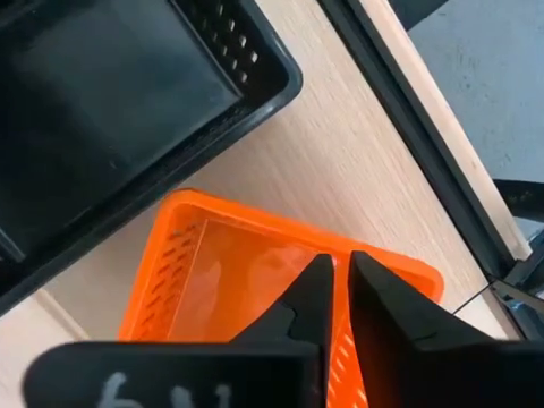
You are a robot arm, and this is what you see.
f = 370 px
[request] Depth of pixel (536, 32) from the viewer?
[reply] about 109 cm
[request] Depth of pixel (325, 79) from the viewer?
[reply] about 22 cm
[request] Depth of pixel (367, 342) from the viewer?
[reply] about 9 cm
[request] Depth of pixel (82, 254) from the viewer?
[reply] about 13 cm
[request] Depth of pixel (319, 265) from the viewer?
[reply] about 9 cm
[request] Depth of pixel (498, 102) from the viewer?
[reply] about 110 cm
